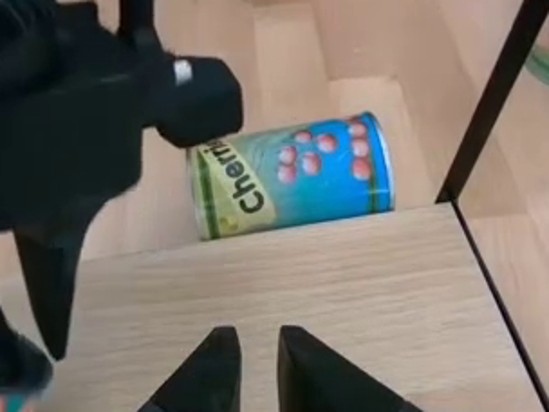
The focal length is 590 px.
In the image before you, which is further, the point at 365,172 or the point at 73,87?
the point at 365,172

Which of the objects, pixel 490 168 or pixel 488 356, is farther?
pixel 490 168

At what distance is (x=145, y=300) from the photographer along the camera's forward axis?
269 millimetres

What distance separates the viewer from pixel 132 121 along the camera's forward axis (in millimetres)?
138

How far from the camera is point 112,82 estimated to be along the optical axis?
0.425 feet

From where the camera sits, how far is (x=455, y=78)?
0.42 m

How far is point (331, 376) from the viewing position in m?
0.08

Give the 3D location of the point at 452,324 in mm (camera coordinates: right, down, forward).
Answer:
(75, 51, 258)

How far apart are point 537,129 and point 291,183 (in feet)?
0.61

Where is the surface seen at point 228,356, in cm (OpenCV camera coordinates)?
(-0.7, 2.3, 8.9)

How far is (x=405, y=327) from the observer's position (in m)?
0.26

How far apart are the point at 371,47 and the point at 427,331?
258mm

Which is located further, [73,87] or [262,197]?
[262,197]

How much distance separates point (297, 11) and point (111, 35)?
368 millimetres

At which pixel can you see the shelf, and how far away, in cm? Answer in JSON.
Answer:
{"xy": [340, 306], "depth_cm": 26.5}

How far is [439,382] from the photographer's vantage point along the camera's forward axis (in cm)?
24.2

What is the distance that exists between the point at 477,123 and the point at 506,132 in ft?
0.46

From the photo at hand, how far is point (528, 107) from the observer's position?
40.4 cm
